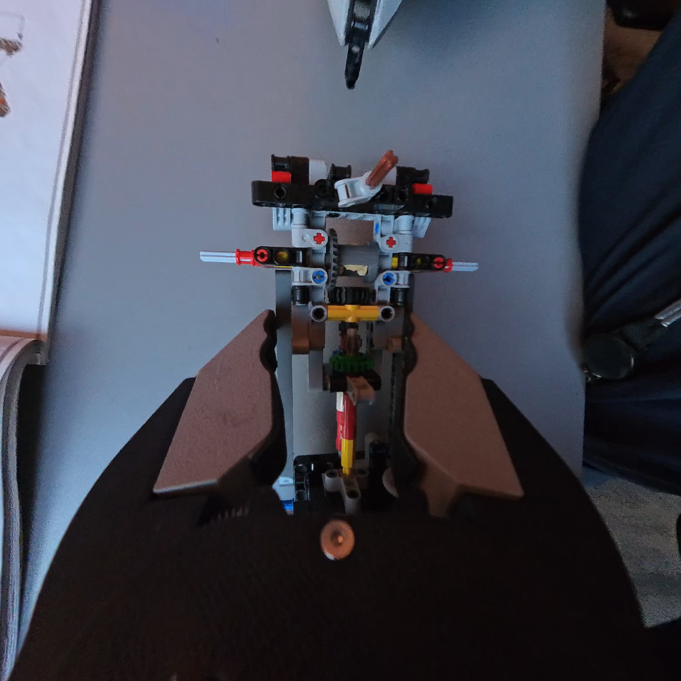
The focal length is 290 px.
The camera is separated from the point at (23, 248) by 7 inches.
The photo places the point at (140, 518) at a depth of 2 inches.
Comparing how far the point at (162, 453) and the point at (442, 100) are from the camera, the nearer is the point at (162, 453).
As the crow flies, the point at (140, 518) to the point at (547, 6) is 17 inches.
Taking depth into account, the point at (409, 425) and the point at (442, 100) are 10 inches apart.
In terms of distance to the camera, between the point at (663, 172) and the point at (409, 425) the larger belongs to the point at (663, 172).
The z-distance from the camera to the point at (547, 6) is 9 inches.
